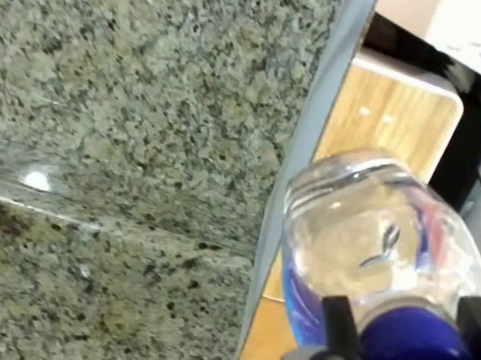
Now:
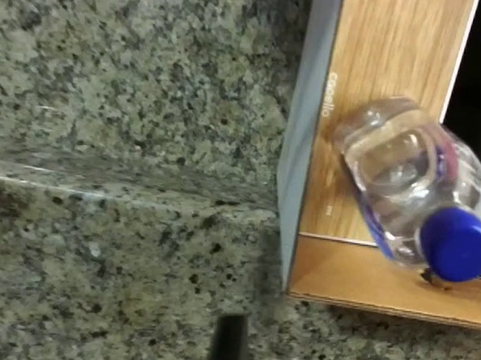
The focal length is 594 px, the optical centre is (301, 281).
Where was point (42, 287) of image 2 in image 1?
[34, 293]
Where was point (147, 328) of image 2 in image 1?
[124, 338]
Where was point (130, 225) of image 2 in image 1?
[119, 255]
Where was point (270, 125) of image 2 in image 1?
[265, 166]
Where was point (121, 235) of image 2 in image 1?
[110, 263]
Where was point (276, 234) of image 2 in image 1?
[248, 281]
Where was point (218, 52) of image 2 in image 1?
[224, 97]
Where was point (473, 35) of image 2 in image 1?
[452, 141]
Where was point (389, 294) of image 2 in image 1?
out of view
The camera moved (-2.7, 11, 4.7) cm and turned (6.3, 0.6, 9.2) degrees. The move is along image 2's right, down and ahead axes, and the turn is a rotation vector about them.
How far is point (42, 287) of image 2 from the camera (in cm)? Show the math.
Match in image 1: (34, 293)
Lens distortion: small
Corrected for the turn = (34, 293) rotated by (-6.3, -0.6, -9.2) degrees = (34, 403)
Disparity in y = 403 - 287 = 116 px
Pixels from centre = 403 - 281 = 122 px
Depth = (focal length * move down - pixels from centre * move ahead) / disparity = (594 * 11 - 122 * 4.7) / 116 = (6534 - 573.4) / 116 = 5960.6 / 116 = 51.4 cm
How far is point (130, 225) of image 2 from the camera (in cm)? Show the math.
Match in image 1: (119, 255)
Lens distortion: small
Corrected for the turn = (119, 255) rotated by (-6.3, -0.6, -9.2) degrees = (115, 350)
Disparity in y = 350 - 225 = 125 px
Pixels from centre = 350 - 281 = 69 px
Depth = (focal length * move down - pixels from centre * move ahead) / disparity = (594 * 11 - 69 * 4.7) / 125 = (6534 - 324.3) / 125 = 6209.7 / 125 = 49.7 cm
